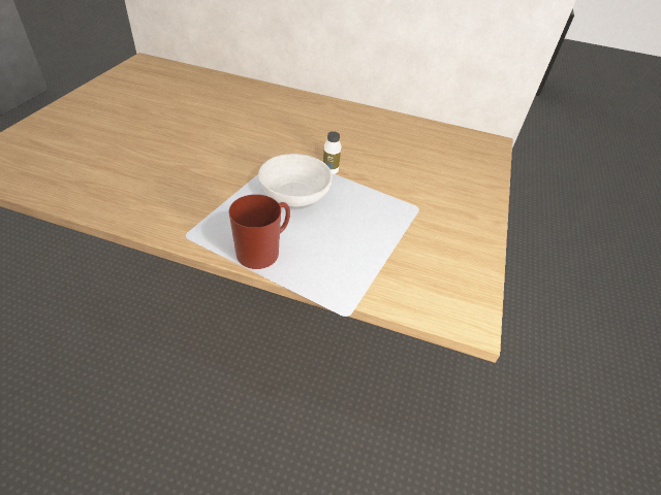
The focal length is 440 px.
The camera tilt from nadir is 45°.
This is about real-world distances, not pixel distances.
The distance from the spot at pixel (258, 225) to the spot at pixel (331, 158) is 29.5 cm.
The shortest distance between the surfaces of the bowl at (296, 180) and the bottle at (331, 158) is 4.1 cm.
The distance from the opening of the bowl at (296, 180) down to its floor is 5.5 cm.
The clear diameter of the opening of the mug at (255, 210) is 9.6 cm.
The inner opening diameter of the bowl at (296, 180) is 16.2 cm.
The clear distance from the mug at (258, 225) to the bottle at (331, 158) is 25.0 cm.
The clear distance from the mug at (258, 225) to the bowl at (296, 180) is 5.0 cm.
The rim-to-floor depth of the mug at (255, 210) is 11.2 cm.
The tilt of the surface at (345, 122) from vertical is 90°.
